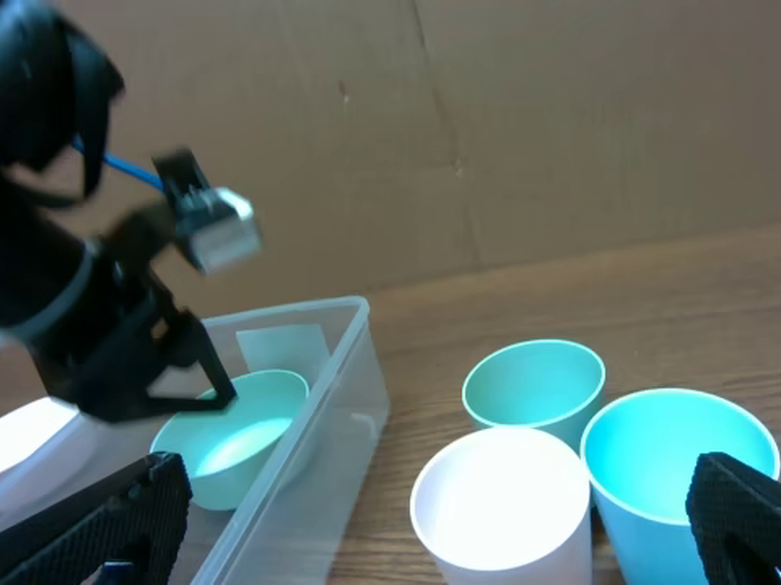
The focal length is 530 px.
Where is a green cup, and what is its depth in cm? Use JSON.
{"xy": [536, 382], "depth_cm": 32.6}
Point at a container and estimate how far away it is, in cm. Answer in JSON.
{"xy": [267, 543], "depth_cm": 24.9}
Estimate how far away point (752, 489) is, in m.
0.077
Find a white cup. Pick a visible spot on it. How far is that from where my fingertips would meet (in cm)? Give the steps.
Where the fingertips would meet: pixel (430, 483), depth ≈ 9.5 cm
White cup: pixel (503, 489), depth ≈ 23.6 cm
Ahead = object depth − fingertip depth = 23.6 − 9.5 = 14.1 cm
Right of the fingertips ≈ 3.3 cm
Down from the fingertips ≈ 5.5 cm
Total distance = √(ahead² + right² + down²) = √(14.1² + 3.3² + 5.5²) = 15.5 cm
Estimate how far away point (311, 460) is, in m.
0.295
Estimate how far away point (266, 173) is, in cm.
63.4
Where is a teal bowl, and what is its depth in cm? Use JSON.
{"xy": [225, 441], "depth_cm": 43.6}
